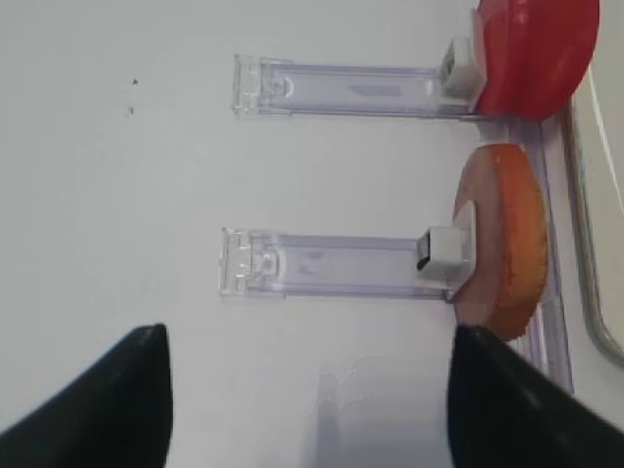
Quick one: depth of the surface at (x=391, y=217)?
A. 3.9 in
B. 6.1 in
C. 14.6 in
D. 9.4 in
C
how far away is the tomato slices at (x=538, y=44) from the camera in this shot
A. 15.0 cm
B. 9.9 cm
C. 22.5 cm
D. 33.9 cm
D
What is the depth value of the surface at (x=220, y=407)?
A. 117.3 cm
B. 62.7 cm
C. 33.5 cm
C
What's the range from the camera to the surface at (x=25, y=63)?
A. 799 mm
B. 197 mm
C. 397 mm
C
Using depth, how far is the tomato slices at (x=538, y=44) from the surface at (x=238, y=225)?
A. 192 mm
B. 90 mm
A
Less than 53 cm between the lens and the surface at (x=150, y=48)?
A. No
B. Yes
B
